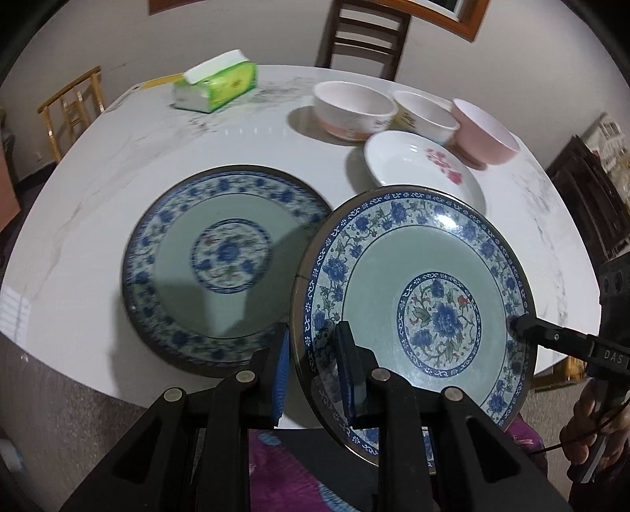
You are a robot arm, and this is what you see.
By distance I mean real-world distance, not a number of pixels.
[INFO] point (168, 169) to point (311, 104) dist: 0.256 m
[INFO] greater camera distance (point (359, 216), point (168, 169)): Point (168, 169)
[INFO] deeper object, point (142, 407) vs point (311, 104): Point (311, 104)
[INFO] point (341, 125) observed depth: 0.266 m
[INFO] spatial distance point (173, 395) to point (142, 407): 0.132 m
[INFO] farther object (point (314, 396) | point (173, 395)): Point (314, 396)
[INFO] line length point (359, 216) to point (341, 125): 0.184 m
